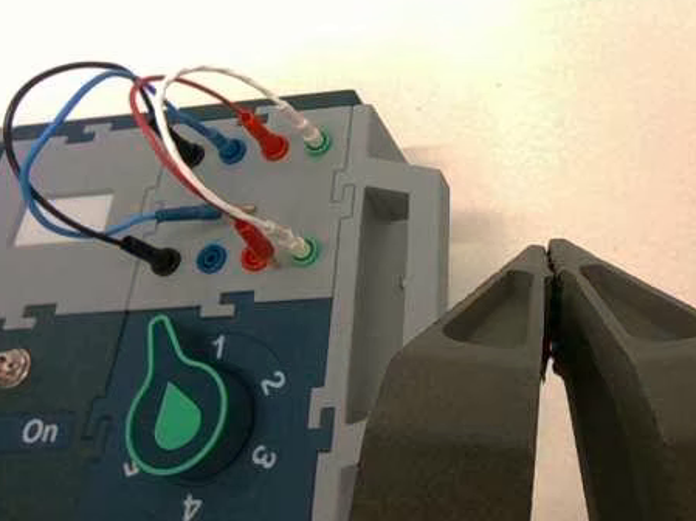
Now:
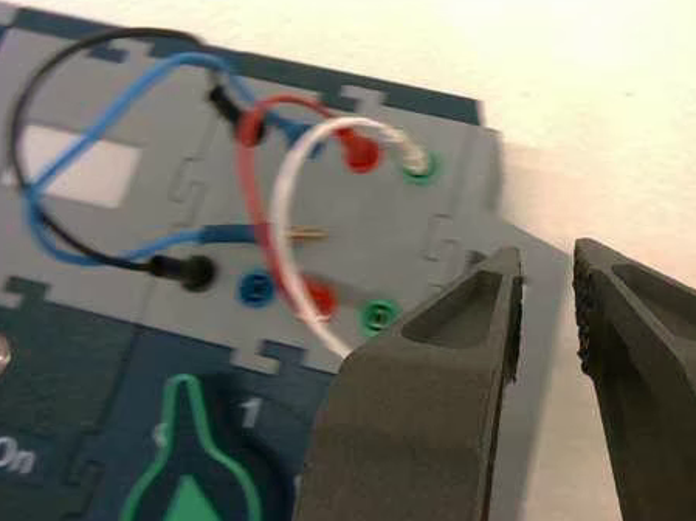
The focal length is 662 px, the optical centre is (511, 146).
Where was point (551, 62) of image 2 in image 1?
[435, 80]
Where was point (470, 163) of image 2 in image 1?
[353, 129]
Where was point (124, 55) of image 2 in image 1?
[93, 135]
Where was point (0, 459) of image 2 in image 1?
[33, 436]
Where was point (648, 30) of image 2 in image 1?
[505, 36]
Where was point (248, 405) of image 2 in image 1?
[217, 342]
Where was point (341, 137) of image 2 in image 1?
[258, 139]
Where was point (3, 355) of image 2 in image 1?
[26, 360]
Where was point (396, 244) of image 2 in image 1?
[309, 198]
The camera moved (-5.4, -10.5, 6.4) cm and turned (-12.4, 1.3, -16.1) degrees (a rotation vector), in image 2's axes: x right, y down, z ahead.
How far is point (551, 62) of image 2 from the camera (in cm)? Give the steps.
Match in image 1: (435, 80)
Lens distortion: small
Corrected for the turn = (435, 80) rotated by (12.4, -1.3, 16.1) degrees = (459, -91)
Parallax in y = -91 − 62 = -153 px
Pixels from centre = -91 − 146 = -237 px
Depth = (focal length × move down − pixels from centre × move ahead) / parallax = (662 × (-10.5) − (-237) × 6.4) / (-153) = (-6951 − (-1516.8)) / (-153) = -5434.2 / (-153) = 35.5 cm
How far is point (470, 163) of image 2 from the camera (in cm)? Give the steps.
Match in image 1: (353, 129)
Lens distortion: small
Corrected for the turn = (353, 129) rotated by (12.4, -1.3, 16.1) degrees = (363, -64)
Parallax in y = -64 − 163 = -227 px
Pixels from centre = -64 − 146 = -210 px
Depth = (focal length × move down − pixels from centre × move ahead) / parallax = (662 × (-10.5) − (-210) × 6.4) / (-227) = (-6951 − (-1344)) / (-227) = -5607 / (-227) = 24.7 cm
